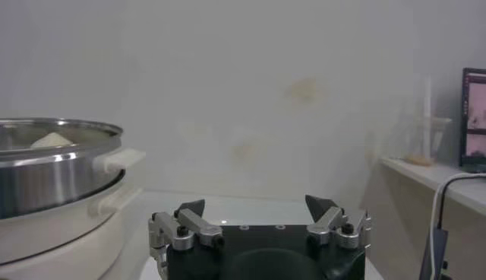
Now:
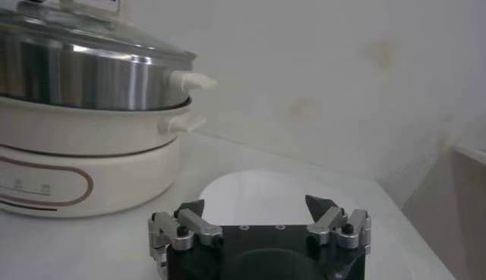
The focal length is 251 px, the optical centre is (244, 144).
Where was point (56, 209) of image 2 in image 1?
out of view
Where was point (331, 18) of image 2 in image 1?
[252, 69]
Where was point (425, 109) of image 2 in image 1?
[349, 133]
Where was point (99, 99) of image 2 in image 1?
[20, 205]
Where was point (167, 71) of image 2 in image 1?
[92, 159]
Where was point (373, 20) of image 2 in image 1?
[288, 66]
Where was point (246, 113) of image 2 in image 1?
[193, 163]
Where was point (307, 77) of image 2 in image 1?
[242, 122]
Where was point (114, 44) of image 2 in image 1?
[32, 152]
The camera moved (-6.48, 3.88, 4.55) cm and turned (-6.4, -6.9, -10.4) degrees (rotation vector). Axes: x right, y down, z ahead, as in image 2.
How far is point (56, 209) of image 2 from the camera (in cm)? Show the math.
In image 1: out of view, so can't triangulate
Depth by eye ~ 29.4 cm
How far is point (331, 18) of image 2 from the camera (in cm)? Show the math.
In image 1: (252, 69)
Lens distortion: small
With the camera's turn undone = (252, 69) rotated by (6.4, 6.9, 10.4) degrees = (300, 42)
Parallax in x = 300 - 331 = -31 px
Pixels from centre = 300 - 244 = 56 px
Depth = (focal length * move right - pixels from centre * move ahead) / parallax = (251 * (-6.48) - 56 * 4.55) / (-31) = (-1626.48 - 254.8) / (-31) = -1881.28 / (-31) = 60.7 cm
